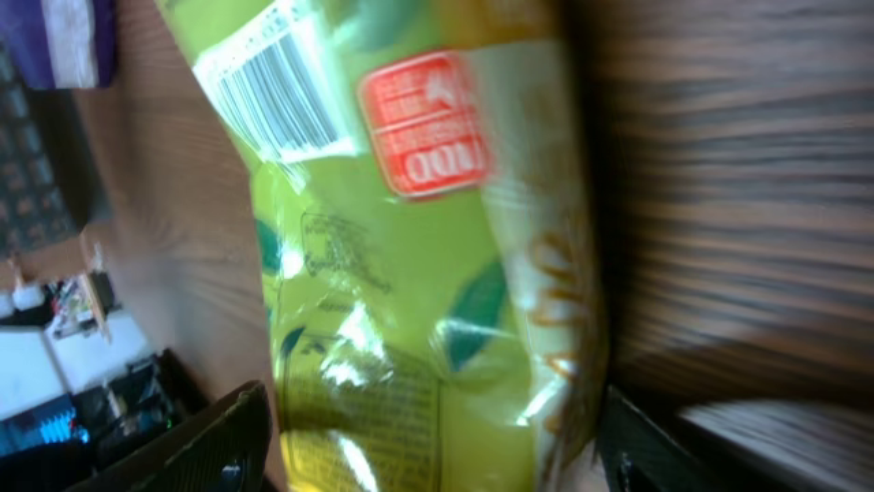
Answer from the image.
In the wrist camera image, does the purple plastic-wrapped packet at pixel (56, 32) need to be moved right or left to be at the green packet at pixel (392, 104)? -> right
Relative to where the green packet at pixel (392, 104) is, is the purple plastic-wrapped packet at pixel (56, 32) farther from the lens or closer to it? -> farther
